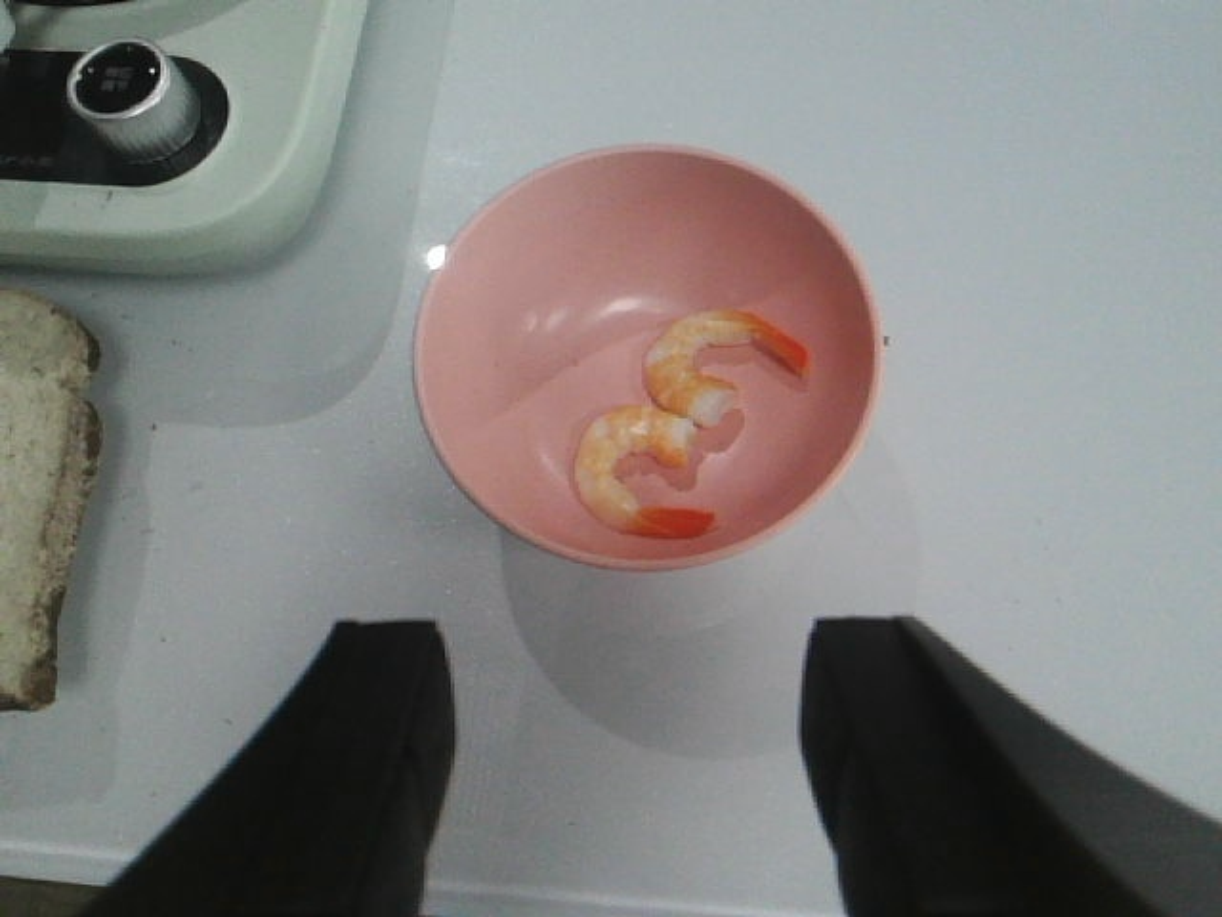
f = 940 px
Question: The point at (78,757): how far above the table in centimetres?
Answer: 0.0 centimeters

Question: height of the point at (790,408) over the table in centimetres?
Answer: 2.2 centimeters

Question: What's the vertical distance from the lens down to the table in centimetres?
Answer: 30.7 centimeters

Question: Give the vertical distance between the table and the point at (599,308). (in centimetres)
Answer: 1.6 centimeters

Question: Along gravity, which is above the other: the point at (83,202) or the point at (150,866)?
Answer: the point at (150,866)

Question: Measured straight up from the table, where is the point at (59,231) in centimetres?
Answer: 6.0 centimeters

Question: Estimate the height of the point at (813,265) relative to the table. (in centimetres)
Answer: 4.9 centimeters

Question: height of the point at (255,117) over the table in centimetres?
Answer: 6.3 centimeters

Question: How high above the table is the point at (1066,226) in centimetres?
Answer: 0.0 centimeters

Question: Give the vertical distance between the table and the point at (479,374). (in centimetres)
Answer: 3.8 centimeters

